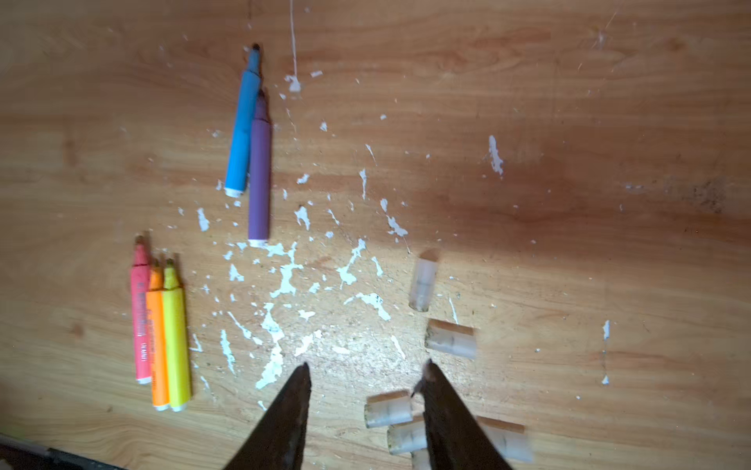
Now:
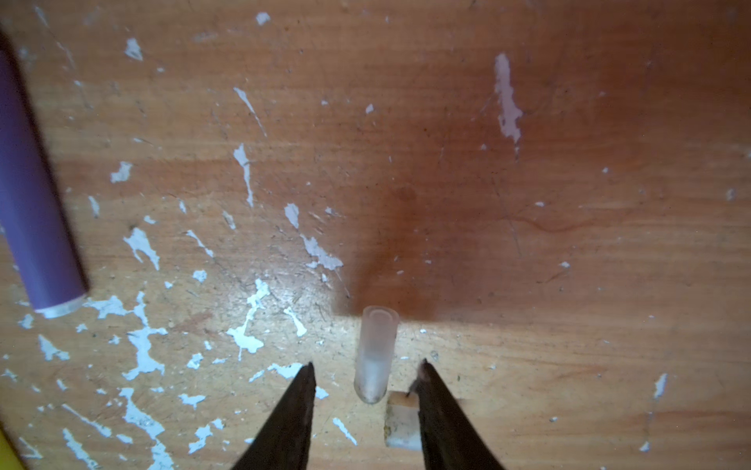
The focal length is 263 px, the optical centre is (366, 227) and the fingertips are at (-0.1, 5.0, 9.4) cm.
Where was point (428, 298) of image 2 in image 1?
[454, 256]
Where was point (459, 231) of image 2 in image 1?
[472, 219]
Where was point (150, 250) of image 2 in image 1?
[306, 218]
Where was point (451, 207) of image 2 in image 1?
[468, 205]
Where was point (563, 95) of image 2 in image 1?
[523, 154]
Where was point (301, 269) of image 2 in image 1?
[384, 234]
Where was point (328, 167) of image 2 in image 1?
[405, 182]
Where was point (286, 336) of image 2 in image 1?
[370, 275]
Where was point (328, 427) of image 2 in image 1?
[387, 343]
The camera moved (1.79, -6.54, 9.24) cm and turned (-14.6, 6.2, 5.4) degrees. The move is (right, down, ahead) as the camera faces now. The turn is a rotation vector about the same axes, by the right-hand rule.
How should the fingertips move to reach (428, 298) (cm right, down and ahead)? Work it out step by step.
Same point in image 1: (454, 256)
Lens distortion: small
Corrected for the turn = (454, 256) rotated by (14.6, -6.2, -5.4) degrees = (423, 182)
Shift in y = 182 - 298 = -116 px
Pixels from centre = 182 - 227 = -45 px
Depth = (focal length * move down - pixels from centre * move ahead) / shift = (263 * (-6.54) - (-45) * 9.24) / (-116) = (-1720.02 - (-415.8)) / (-116) = -1304.22 / (-116) = 11.2 cm
Right of the camera ≈ 2.6 cm
Down from the camera ≈ 2.8 cm
From the fingertips = (right, down, depth) - fingertips = (2.6, 2.8, 11.2) - (-0.1, 5.0, 9.4) = (2.7, -2.2, 1.8) cm
Between the fingers? no
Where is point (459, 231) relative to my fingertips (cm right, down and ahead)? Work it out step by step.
Same point in image 1: (472, 219)
Lens distortion: small
Corrected for the turn = (472, 219) rotated by (14.6, -6.2, -5.4) degrees = (440, 143)
Shift in y = 143 - 231 = -88 px
Pixels from centre = 143 - 227 = -84 px
Depth = (focal length * move down - pixels from centre * move ahead) / shift = (263 * (-6.54) - (-84) * 9.24) / (-88) = (-1720.02 - (-776.16)) / (-88) = -943.86 / (-88) = 10.7 cm
Right of the camera = (x - centre x) * depth / focal length = (459 - 366) * 10.7 / 263 = 3.8 cm
Down from the camera = (y - centre y) * depth / focal length = (231 - 227) * 10.7 / 263 = 0.2 cm
From the fingertips = (right, down, depth) - fingertips = (3.8, 0.2, 10.7) - (-0.1, 5.0, 9.4) = (3.9, -4.8, 1.3) cm
Between the fingers? no
